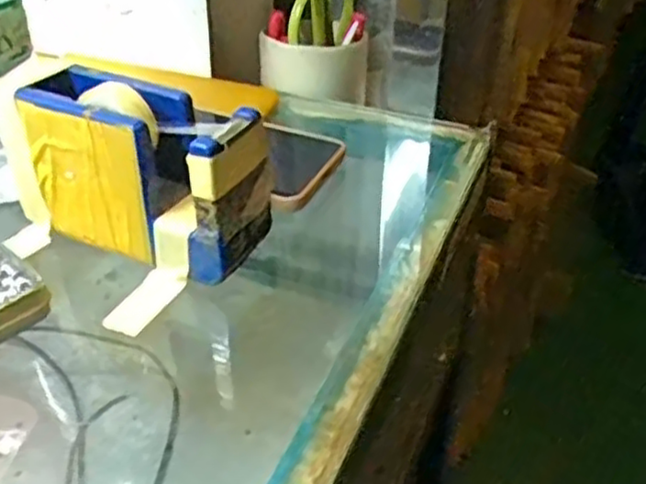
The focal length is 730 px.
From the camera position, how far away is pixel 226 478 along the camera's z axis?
44.9 cm

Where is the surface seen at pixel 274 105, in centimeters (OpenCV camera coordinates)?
(-3.5, -9.8, 52.7)

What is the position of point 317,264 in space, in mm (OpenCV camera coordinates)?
(-5, 19, 624)

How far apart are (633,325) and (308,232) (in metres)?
0.826

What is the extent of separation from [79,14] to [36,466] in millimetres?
322

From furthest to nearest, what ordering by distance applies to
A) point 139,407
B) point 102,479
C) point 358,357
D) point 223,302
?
point 223,302, point 139,407, point 102,479, point 358,357

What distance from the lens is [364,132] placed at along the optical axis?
51.3 cm

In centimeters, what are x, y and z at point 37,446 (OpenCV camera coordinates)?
(-18.7, 13.4, 48.1)

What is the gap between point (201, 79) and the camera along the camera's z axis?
1.750 ft

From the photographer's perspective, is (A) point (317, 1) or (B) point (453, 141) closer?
(B) point (453, 141)

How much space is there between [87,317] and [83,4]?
232 millimetres

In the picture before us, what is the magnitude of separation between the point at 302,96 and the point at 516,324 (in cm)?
62.8

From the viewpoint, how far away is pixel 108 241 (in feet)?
1.212

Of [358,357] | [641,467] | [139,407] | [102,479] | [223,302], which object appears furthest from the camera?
[641,467]

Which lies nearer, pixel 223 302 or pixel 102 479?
pixel 102 479

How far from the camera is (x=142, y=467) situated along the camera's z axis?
1.512 feet

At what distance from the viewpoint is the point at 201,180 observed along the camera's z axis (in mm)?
319

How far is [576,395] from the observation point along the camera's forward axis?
117.1 centimetres

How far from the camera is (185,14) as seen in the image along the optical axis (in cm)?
51.0

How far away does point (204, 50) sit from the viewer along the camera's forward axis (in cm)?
52.1

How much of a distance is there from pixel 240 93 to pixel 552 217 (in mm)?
623

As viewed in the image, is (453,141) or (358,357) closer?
(358,357)
